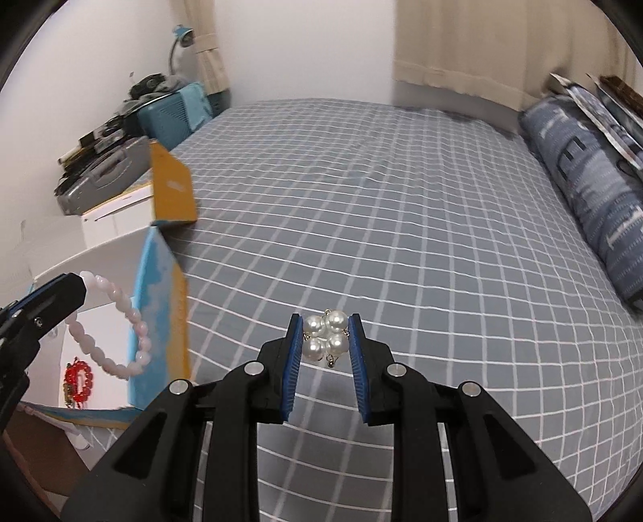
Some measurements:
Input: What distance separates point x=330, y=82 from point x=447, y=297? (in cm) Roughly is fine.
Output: 103 cm
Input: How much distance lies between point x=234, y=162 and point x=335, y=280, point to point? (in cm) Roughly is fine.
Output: 55 cm
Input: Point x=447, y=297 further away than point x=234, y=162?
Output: No
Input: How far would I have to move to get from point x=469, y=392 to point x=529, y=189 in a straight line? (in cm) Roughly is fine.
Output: 79 cm
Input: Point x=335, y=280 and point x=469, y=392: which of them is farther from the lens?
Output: Point x=335, y=280
